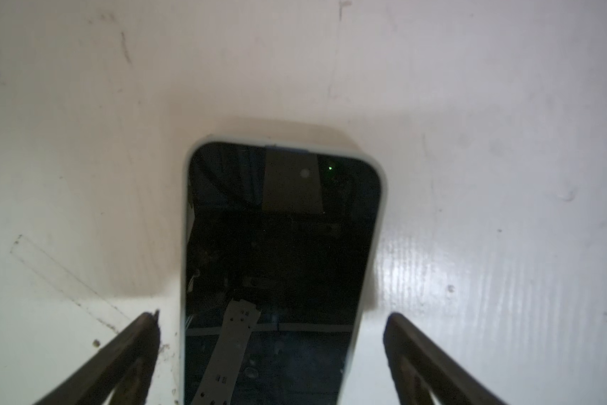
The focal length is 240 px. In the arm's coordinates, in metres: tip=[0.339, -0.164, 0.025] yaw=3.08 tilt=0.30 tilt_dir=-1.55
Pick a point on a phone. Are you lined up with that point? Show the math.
Phone: pixel (283, 207)
Spot straight below the gripper: (272, 314)
Gap right in the image ~ 0.005 m
Gap up in the image ~ 0.044 m
Image right, in the arm's axes = (cos(yaw), sin(yaw)) = (cos(3.08), sin(3.08)) = (-0.998, 0.062)
Image up, in the arm's axes = (-sin(yaw), cos(yaw)) = (-0.062, -0.998)
Move = gap right * image right + gap up * image up = 0.005 * (-0.998, 0.062) + 0.044 * (-0.062, -0.998) = (-0.008, -0.044) m
Goal = tip + move = (0.339, -0.164) + (-0.008, -0.044) = (0.331, -0.208) m
Distance to move = sqrt((-0.008)**2 + (-0.044)**2) = 0.045 m
Lined up (within 0.02 m)? 0.045 >= 0.02, so no
